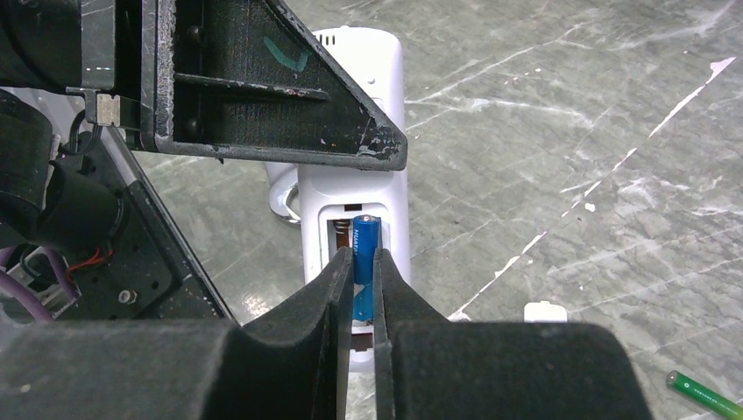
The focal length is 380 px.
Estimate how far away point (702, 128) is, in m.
0.28
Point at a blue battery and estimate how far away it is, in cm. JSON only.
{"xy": [365, 247], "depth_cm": 14.3}
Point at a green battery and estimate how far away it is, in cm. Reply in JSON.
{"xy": [705, 395], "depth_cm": 21.9}
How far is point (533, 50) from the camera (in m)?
0.33
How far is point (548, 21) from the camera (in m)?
0.34
